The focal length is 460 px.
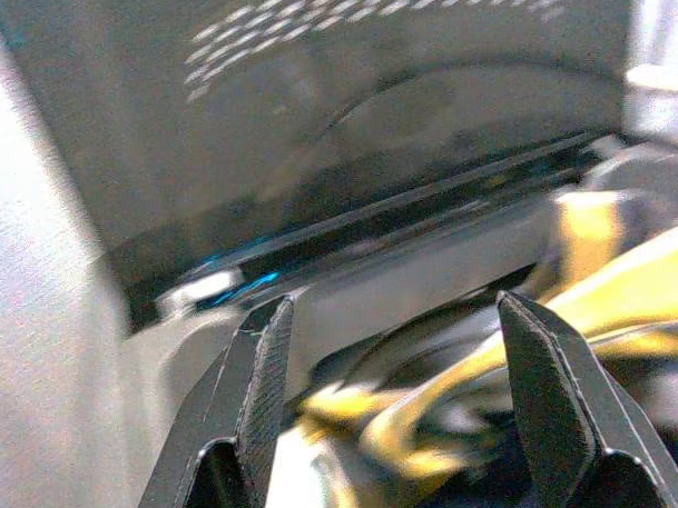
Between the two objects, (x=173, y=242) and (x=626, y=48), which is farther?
(x=626, y=48)

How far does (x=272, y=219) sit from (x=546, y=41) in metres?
0.24

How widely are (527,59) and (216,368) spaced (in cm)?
34.5

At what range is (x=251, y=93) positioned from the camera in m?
0.26

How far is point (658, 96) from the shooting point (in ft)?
1.29

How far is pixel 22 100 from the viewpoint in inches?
8.56

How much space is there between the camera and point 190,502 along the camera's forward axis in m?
0.06

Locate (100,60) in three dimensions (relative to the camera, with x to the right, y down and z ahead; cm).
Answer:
(-11.6, -9.5, 22.1)

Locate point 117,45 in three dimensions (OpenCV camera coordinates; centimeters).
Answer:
(-10.9, -10.3, 22.2)

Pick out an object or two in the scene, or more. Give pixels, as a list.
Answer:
- cloth (603, 288)

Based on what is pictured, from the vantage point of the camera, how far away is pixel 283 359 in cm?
9.9

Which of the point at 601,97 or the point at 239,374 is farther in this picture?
the point at 601,97

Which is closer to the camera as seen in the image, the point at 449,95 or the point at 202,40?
the point at 202,40

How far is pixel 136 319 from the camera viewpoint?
0.26 m

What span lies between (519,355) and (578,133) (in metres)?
0.34

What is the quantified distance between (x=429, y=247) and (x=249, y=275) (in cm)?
13.1

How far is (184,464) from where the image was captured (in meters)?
0.07

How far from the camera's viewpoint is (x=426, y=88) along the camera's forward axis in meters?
0.32
